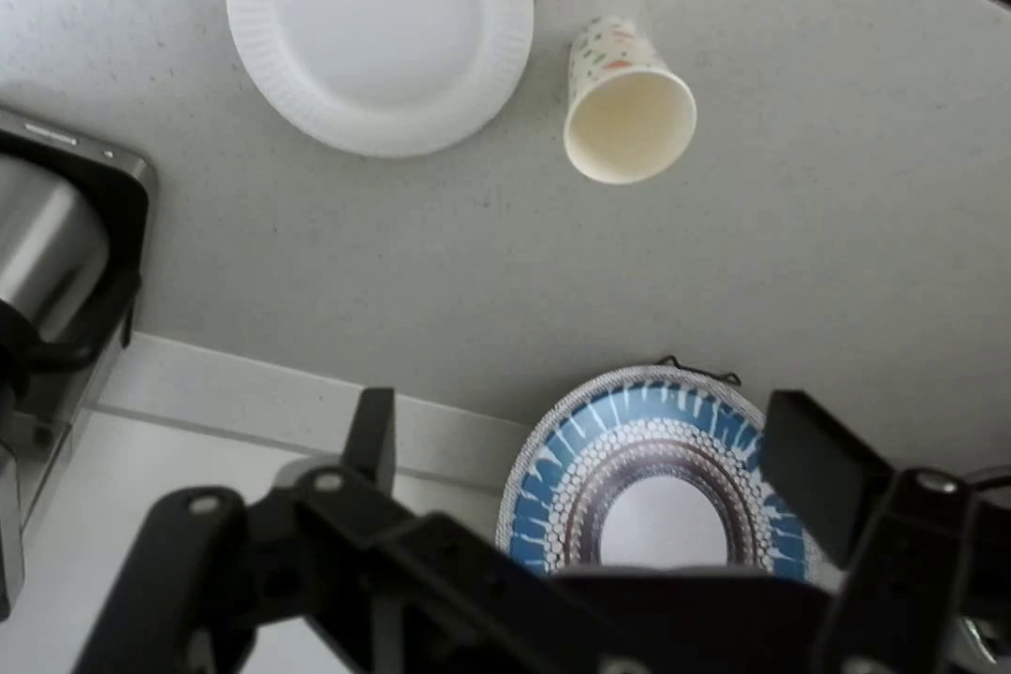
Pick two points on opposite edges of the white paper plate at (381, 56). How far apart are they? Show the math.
Physical size ≈ 20.5 cm
Opposite edges: (251, 79), (520, 79)
Size in the image = 520 − 251 = 269 px
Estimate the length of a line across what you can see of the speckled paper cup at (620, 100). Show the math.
Physical size ≈ 8.3 cm
Opposite edges: (567, 96), (696, 107)
Size in the image = √((696 − 567)² + (107 − 96)²) = 129 px
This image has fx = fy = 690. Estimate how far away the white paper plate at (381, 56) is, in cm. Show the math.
Depth = focal length × physical size / size in the image = 690 × 20.5 / 269 = 52.6 cm
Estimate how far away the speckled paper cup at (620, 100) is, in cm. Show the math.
Depth = focal length × physical size / size in the image = 690 × 8.3 / 129 = 44.4 cm
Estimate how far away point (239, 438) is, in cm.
77.2
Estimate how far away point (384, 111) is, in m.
0.556
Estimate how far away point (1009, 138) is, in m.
0.579
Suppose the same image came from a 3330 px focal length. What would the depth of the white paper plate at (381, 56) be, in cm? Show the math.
Depth = focal length × physical size / size in the image = 3330 × 20.5 / 269 = 253.8 cm
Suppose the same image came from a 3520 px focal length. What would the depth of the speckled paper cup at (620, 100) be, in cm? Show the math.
Depth = focal length × physical size / size in the image = 3520 × 8.3 / 129 = 226.5 cm
